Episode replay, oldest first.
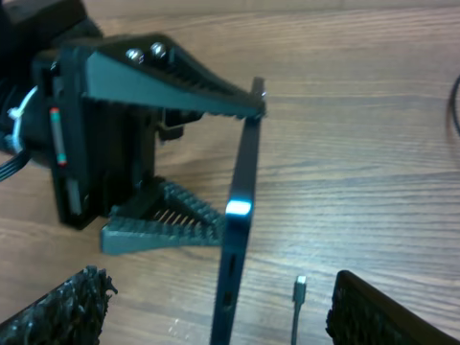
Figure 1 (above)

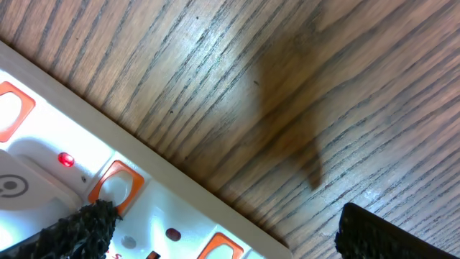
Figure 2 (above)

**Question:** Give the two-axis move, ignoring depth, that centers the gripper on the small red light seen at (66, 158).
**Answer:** You'd go 6.6 centimeters to the left and 2.0 centimeters up.

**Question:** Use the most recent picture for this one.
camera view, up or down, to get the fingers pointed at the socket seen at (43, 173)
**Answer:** Nudge it up.

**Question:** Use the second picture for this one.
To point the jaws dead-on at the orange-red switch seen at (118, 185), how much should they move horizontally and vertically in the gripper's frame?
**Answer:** Jog 4.6 centimeters to the left and 0.9 centimeters up.

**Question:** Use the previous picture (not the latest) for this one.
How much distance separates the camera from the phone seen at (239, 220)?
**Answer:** Its depth is about 8.7 centimeters.

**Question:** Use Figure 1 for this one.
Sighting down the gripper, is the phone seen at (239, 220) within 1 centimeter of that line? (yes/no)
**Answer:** no

